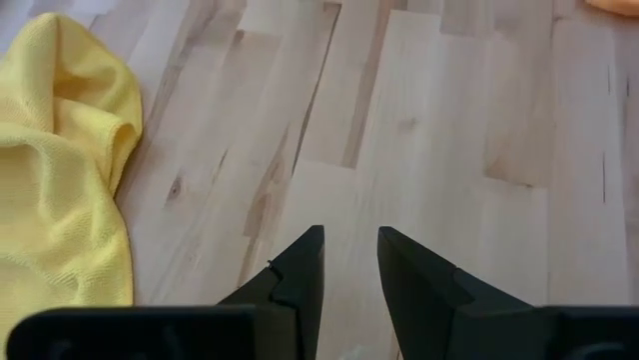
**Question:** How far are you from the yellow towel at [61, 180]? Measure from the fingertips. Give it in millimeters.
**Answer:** 223

